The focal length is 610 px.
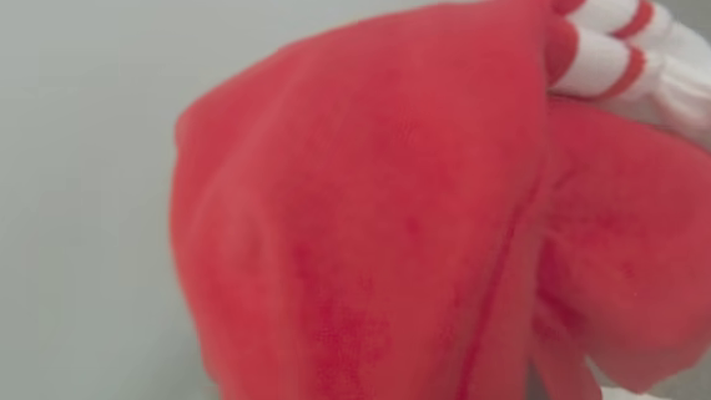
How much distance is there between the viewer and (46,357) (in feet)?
1.651

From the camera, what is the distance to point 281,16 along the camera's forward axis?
49.6cm

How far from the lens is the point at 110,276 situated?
0.507m

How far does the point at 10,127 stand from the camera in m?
0.409

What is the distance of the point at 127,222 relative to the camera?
19.45 inches

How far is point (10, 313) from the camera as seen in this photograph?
466mm

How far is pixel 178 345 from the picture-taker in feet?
1.929

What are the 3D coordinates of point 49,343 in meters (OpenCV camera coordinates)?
(-0.236, 0.111, 0.499)

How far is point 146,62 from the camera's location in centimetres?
44.5

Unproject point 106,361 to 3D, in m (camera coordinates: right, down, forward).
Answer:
(-0.210, 0.138, 0.543)

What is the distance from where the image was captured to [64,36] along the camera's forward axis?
40.3cm
